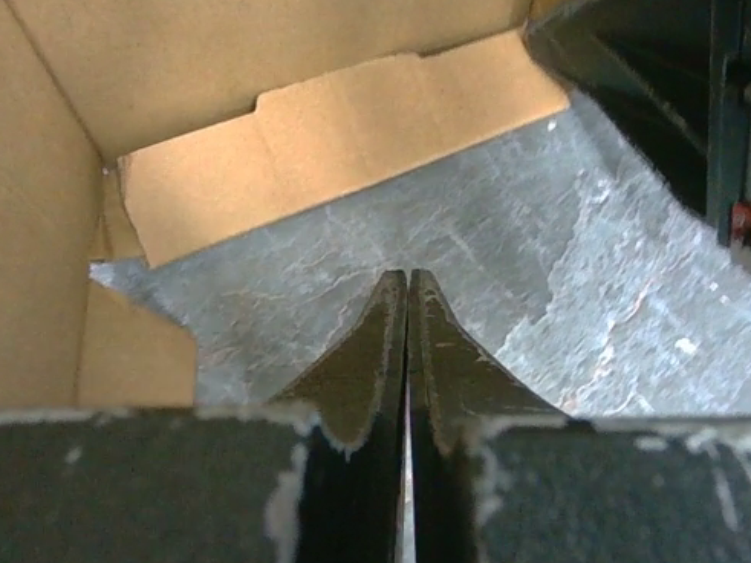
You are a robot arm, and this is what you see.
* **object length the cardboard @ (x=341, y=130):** 12.1 centimetres
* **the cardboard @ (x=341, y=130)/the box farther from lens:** the cardboard
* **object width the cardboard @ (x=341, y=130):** 3.3 centimetres
